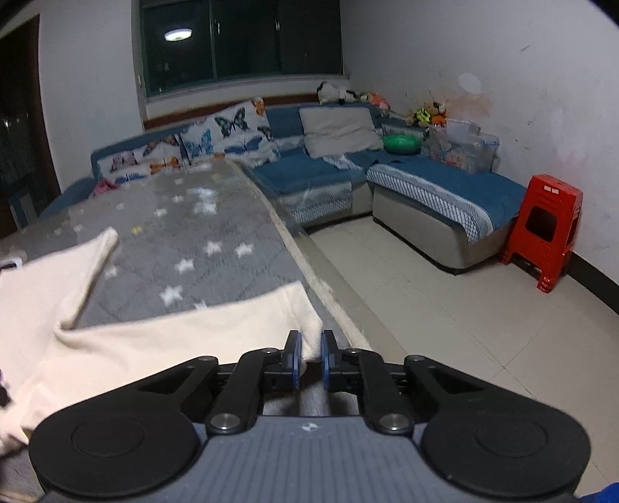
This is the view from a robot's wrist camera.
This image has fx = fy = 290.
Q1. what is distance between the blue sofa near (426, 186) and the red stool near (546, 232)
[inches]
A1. 26.7 inches.

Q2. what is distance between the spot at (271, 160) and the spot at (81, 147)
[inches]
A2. 58.0 inches.

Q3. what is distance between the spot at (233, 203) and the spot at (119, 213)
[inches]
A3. 9.1 inches.

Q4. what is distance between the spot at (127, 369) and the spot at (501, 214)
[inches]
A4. 56.3 inches.

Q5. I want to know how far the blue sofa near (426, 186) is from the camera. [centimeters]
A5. 129.4 centimeters.

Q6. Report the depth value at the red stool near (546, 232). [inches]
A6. 41.4 inches.

